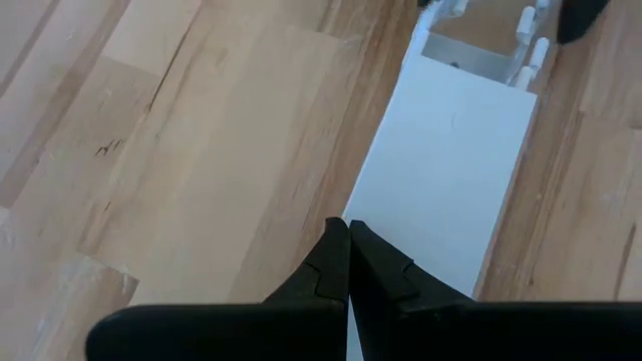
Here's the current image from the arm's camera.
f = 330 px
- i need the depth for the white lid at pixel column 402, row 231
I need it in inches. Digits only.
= 4.3
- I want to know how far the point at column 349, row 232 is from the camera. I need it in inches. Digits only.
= 3.7
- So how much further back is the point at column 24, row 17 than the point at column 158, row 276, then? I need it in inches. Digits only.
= 1.5
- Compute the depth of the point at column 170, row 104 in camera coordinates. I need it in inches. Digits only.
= 7.3
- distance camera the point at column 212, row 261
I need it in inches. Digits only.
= 6.5
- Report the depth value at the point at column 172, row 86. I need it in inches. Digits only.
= 7.4
